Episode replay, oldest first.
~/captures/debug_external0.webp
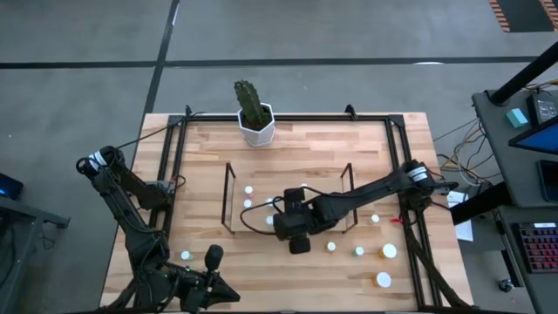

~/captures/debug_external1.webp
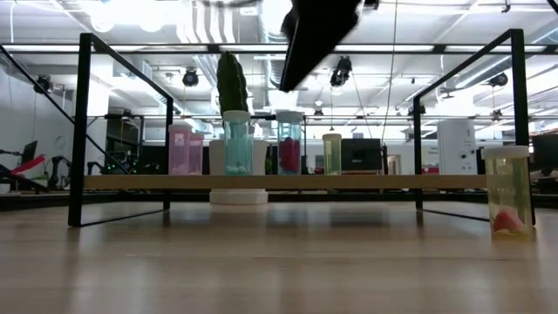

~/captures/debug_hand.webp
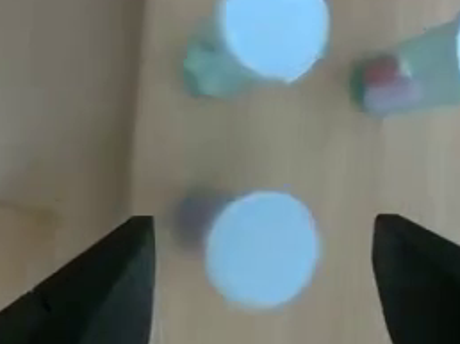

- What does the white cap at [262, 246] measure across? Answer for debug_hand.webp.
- 2.7 cm wide.
